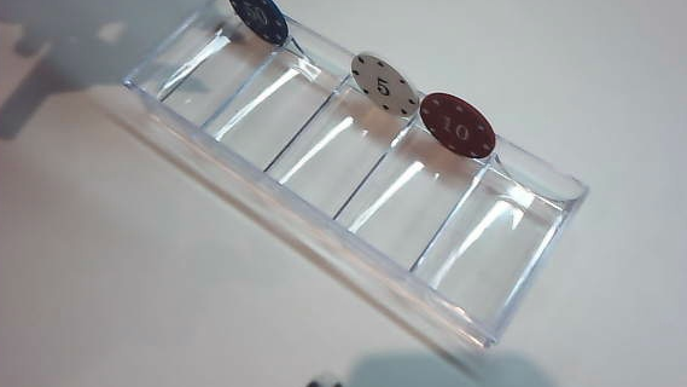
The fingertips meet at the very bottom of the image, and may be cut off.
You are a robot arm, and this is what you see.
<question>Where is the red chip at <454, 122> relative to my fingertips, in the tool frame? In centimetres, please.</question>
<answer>right by 4.0 / down by 2.8 / forward by 15.8</answer>
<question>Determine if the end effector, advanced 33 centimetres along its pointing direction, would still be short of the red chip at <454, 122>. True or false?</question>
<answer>false</answer>
